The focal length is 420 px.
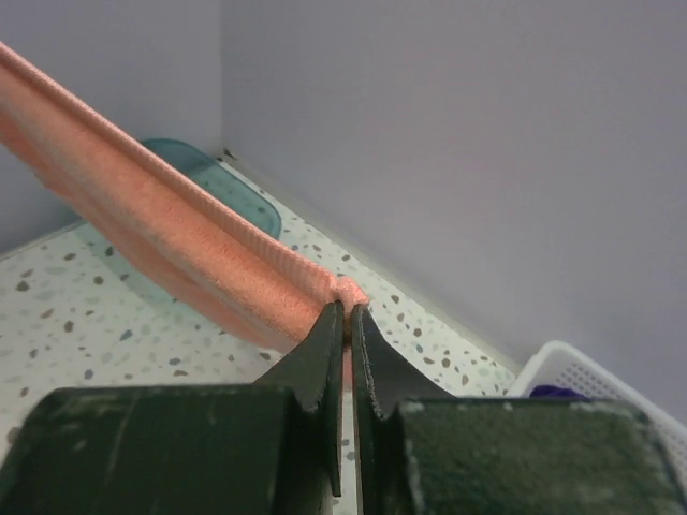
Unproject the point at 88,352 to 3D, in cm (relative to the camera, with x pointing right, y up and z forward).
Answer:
(-38.8, -13.0, 61.6)

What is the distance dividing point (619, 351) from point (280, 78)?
0.73 m

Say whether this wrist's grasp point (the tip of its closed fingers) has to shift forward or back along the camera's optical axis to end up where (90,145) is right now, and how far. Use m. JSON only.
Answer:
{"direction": "forward", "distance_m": 0.028}

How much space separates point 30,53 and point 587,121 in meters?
0.77

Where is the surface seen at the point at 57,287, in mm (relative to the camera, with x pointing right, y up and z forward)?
(-477, -37, 677)

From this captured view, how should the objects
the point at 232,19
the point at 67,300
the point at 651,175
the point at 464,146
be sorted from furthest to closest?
the point at 232,19 → the point at 67,300 → the point at 464,146 → the point at 651,175

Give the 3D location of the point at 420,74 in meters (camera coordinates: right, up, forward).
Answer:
(0.098, 0.272, 0.603)

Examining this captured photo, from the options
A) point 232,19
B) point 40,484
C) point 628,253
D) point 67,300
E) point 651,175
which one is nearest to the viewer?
point 40,484

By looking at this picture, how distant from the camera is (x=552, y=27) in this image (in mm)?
473

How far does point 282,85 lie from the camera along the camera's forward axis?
30.96 inches

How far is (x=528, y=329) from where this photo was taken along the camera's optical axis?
70.6 centimetres

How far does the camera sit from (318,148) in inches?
31.93

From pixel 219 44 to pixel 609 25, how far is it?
27.35 inches

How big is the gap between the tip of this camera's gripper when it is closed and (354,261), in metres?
0.69

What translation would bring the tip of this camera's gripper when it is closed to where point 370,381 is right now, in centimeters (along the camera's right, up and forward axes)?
(0.5, -0.5, -6.9)

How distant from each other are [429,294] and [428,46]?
42.4cm

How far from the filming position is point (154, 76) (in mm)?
774

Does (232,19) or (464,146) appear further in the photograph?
(232,19)

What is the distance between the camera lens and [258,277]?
0.16m

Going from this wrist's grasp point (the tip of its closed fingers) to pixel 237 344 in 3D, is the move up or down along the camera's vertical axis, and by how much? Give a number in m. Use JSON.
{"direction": "down", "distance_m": 0.111}

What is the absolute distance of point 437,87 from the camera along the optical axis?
596 millimetres

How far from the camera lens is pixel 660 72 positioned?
0.43 metres

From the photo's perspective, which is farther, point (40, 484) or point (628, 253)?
point (628, 253)

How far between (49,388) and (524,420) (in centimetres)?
70.7

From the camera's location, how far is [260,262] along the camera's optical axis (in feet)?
0.53

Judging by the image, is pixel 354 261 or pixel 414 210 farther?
pixel 354 261

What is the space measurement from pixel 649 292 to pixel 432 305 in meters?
0.35
